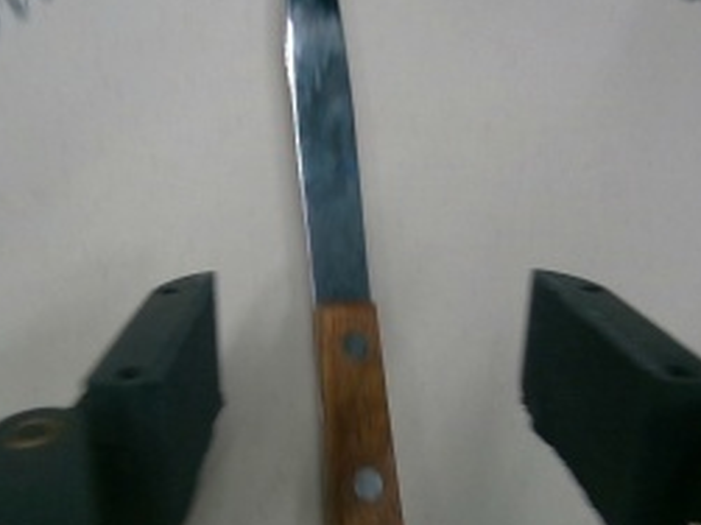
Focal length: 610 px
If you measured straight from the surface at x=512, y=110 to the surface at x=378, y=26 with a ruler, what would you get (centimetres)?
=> 4 cm
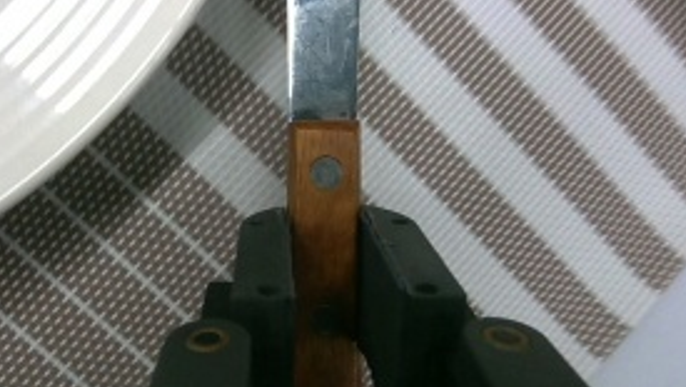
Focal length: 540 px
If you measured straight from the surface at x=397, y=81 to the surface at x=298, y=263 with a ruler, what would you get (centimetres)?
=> 6 cm
